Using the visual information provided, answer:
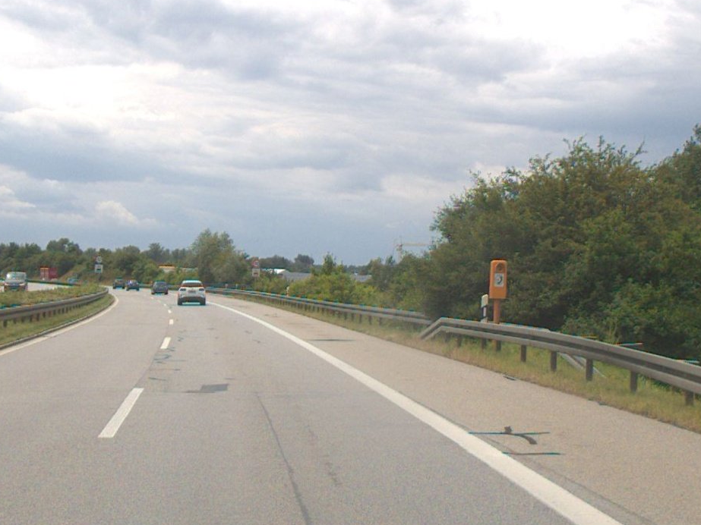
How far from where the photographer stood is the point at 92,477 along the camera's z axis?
9837mm

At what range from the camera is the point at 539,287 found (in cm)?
3115

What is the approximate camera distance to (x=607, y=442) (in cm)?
1226

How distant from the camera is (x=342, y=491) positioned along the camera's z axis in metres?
9.23

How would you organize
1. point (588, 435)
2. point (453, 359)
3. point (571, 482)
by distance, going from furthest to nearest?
point (453, 359) > point (588, 435) > point (571, 482)

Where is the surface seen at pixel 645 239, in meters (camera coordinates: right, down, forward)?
(7.27, -0.53, 31.17)

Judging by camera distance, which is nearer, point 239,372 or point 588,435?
point 588,435

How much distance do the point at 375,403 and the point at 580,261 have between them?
50.9 ft

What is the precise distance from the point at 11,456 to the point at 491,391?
890cm

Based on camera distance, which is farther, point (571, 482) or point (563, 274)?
point (563, 274)

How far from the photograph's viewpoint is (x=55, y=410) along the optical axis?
50.1 feet

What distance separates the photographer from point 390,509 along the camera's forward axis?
8.51 metres

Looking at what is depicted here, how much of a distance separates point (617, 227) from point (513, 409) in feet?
58.1

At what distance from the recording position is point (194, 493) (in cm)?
918

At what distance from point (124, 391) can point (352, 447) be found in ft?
23.8

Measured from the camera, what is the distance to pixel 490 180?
1304 inches

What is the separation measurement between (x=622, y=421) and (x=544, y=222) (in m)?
18.5

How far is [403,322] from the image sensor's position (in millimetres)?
39679

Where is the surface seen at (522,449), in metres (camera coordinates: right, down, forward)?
(1.60, 1.68, 11.66)

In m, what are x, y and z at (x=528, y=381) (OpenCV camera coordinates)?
(2.83, 1.81, 19.83)

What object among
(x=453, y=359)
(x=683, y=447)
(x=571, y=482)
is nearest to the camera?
(x=571, y=482)

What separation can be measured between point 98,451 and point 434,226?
31.7 m

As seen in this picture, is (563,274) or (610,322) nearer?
(610,322)
